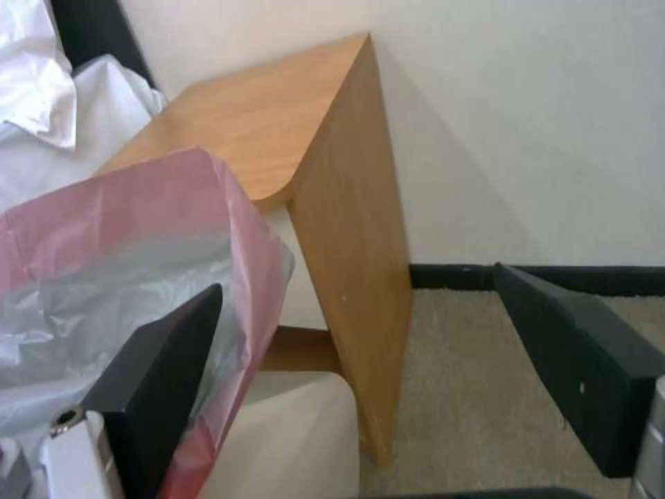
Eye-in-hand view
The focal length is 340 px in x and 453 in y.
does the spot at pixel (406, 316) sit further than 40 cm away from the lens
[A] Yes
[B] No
[A] Yes
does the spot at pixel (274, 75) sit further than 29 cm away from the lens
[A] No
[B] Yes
[B] Yes
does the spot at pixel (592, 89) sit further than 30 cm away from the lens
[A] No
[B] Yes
[B] Yes
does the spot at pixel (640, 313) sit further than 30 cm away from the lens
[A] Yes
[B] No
[A] Yes
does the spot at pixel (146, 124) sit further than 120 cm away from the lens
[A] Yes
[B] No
[B] No
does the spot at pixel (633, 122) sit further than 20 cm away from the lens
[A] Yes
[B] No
[A] Yes
